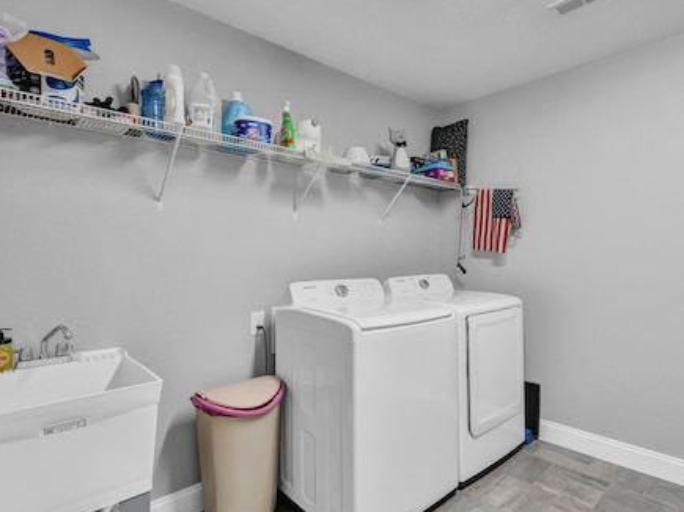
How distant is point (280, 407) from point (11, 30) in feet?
5.97

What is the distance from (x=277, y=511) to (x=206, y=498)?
353 millimetres

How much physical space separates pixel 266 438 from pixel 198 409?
33 cm

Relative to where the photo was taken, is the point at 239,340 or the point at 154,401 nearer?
the point at 154,401

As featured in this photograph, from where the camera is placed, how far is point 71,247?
1890 millimetres

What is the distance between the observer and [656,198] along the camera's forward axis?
2.12 metres

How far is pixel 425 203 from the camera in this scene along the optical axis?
325cm

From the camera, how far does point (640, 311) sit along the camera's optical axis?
2179 mm

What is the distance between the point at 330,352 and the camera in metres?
1.83

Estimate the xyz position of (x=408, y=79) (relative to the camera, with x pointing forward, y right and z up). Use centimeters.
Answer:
(285, 48, 122)

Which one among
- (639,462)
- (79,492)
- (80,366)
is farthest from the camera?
(639,462)

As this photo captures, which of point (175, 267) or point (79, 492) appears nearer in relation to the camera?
point (79, 492)

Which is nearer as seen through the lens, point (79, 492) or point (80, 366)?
point (79, 492)

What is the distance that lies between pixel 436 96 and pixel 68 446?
2953mm

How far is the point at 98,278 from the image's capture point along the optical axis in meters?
1.94

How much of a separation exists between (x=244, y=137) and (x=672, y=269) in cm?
237

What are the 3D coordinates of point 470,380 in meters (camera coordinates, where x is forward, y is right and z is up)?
(2.16, 0.71, -0.68)

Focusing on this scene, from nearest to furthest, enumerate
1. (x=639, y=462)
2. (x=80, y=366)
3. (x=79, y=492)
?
1. (x=79, y=492)
2. (x=80, y=366)
3. (x=639, y=462)

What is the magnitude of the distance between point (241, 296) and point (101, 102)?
1.04 m

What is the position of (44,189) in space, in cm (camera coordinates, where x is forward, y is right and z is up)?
(185, -115, 26)

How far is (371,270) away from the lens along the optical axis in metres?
2.89

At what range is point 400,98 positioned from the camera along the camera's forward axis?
3.13 metres

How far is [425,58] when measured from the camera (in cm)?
254
